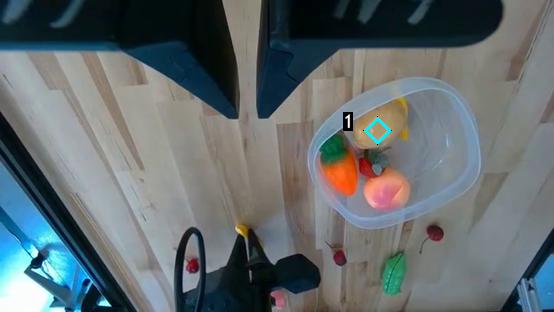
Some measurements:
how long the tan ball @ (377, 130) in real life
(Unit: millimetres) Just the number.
61

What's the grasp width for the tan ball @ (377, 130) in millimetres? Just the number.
41

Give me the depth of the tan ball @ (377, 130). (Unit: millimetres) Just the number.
289

